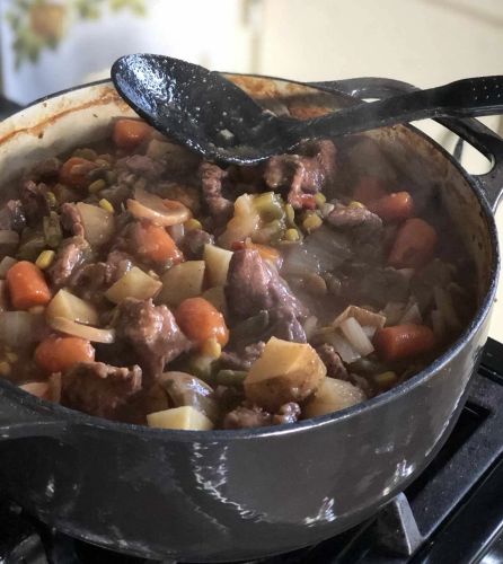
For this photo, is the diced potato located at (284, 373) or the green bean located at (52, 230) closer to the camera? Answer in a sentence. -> Measured from the camera, the closer of the diced potato located at (284, 373) and the green bean located at (52, 230) is the diced potato.
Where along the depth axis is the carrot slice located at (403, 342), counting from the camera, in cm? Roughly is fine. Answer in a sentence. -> Relative to the camera, the carrot slice located at (403, 342) sits at a depth of 59 cm.
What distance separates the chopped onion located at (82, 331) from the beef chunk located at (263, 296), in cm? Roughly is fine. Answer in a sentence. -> The chopped onion located at (82, 331) and the beef chunk located at (263, 296) are 9 cm apart.
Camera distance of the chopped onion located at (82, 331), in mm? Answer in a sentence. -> The range from the camera to the chopped onion located at (82, 331) is 584 mm.
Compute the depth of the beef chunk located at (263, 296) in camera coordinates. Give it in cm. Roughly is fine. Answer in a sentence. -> The distance from the camera to the beef chunk located at (263, 296) is 59 cm.
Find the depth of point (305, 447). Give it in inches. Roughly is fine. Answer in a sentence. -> Relative to the camera, point (305, 447) sits at a depth of 19 in.
